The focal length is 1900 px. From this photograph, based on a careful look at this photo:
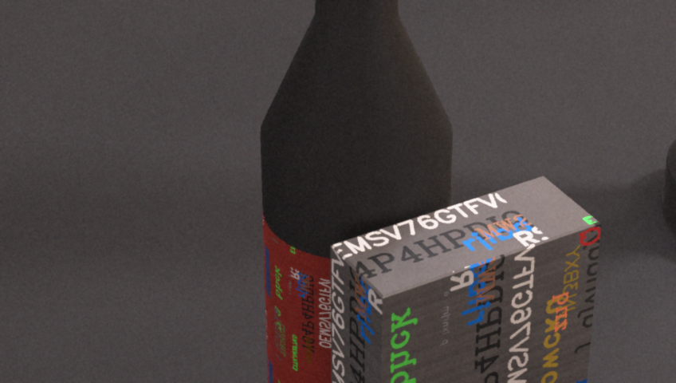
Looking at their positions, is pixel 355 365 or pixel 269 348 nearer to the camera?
pixel 355 365

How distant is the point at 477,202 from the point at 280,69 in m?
0.445

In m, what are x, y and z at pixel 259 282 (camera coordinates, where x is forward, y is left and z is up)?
(0.979, 0.041, -0.047)

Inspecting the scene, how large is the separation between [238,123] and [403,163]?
40.2 centimetres

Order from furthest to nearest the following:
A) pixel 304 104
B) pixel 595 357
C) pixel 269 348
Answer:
pixel 595 357, pixel 269 348, pixel 304 104

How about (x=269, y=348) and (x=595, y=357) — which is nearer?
(x=269, y=348)

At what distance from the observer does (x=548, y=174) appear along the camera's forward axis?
1064 mm

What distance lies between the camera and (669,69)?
116.2 centimetres

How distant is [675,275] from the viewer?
0.982 metres

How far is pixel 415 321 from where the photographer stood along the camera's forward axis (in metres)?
0.700

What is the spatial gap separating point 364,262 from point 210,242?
31.6 centimetres

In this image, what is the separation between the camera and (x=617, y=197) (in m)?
1.044

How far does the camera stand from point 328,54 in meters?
0.711

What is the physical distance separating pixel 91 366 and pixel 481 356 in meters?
0.262

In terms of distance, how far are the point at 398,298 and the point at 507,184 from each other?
0.376m

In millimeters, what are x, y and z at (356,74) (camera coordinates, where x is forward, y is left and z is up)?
(709, -7, 44)

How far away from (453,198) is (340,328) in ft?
1.075

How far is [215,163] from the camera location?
1.075m

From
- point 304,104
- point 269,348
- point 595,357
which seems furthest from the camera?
point 595,357

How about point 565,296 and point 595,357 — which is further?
point 595,357

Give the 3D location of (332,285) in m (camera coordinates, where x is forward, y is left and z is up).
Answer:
(0.722, 0.002, -0.036)

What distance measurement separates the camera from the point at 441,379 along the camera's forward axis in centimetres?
72.2

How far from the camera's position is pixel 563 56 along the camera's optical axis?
117.7cm
